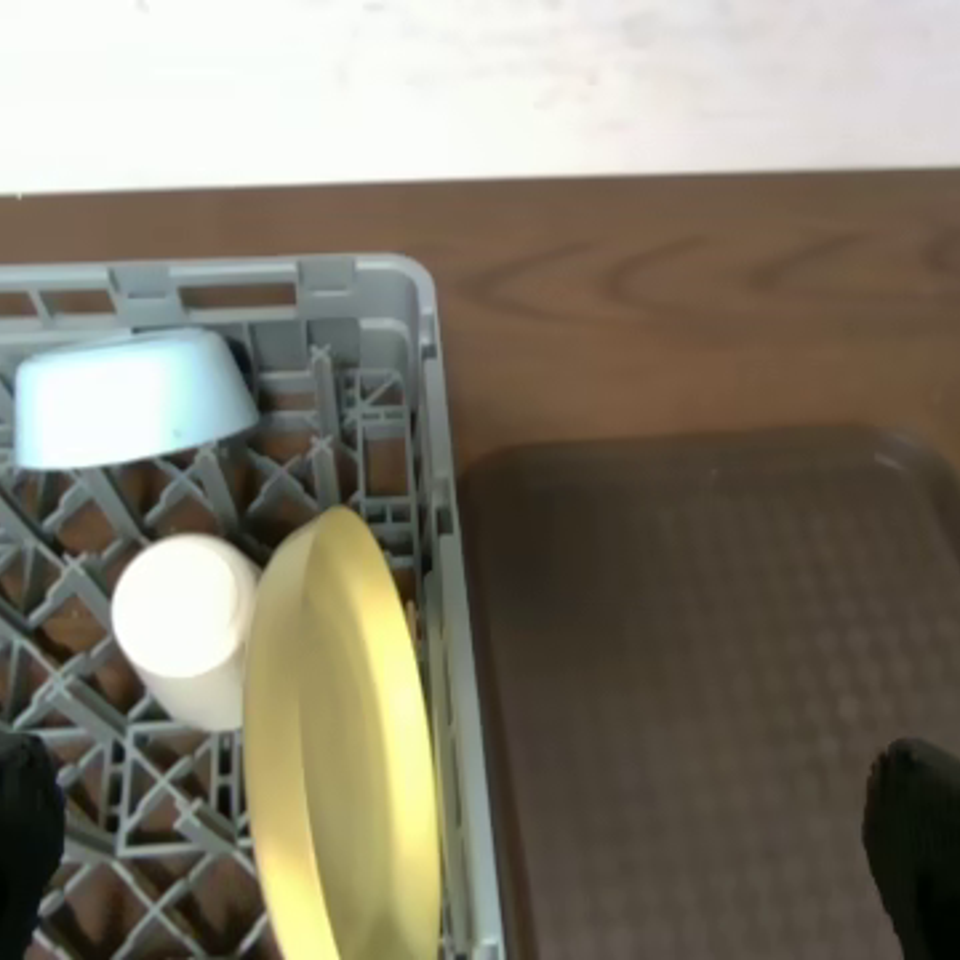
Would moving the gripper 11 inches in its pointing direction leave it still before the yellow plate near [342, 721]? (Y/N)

N

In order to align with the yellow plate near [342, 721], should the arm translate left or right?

left

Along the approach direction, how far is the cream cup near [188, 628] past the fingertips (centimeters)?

approx. 20.4 centimeters

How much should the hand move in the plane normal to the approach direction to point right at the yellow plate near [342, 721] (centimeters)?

4.0 centimeters left / 14.3 centimeters down

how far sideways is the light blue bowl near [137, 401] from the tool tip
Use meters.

0.142 meters left

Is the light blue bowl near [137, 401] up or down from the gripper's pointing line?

down

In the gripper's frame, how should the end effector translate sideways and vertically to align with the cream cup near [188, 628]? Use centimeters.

10.2 centimeters left / 12.5 centimeters down

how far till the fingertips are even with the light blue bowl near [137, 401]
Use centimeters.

approx. 29.4 centimeters

